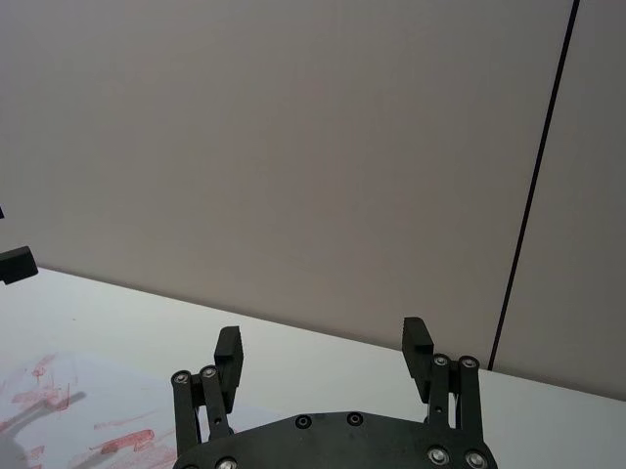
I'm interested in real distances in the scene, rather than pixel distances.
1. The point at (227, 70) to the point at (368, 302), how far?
327 mm
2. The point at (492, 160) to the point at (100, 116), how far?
494 mm
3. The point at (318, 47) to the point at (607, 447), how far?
486 mm
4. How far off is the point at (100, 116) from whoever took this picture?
513 mm
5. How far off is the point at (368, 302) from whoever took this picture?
480 mm
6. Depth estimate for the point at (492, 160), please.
399 mm
